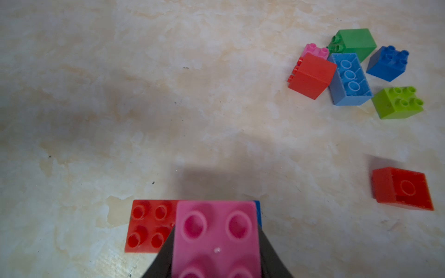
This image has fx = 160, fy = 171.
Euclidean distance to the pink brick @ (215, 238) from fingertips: 1.5 inches
